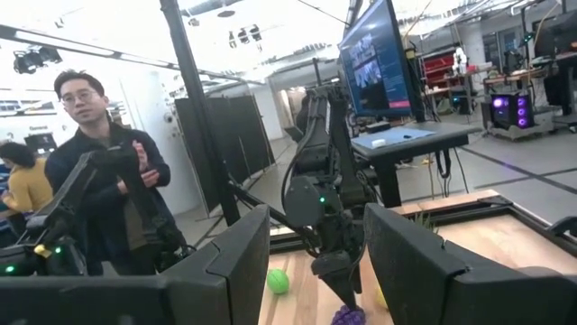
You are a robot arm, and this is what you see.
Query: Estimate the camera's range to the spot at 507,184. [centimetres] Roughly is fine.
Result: The spot at 507,184 lies at roughly 289 centimetres from the camera.
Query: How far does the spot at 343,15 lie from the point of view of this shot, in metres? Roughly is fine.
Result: The camera sees the spot at 343,15 at a depth of 4.45 metres.
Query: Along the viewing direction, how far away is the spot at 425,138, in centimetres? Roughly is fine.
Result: From the lens, the spot at 425,138 is about 116 centimetres away.
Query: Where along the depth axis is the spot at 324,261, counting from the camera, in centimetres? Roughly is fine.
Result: The depth of the spot at 324,261 is 44 centimetres.
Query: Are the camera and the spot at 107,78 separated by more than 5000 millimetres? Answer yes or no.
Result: No
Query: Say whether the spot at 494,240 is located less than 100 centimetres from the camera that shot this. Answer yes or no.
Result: Yes
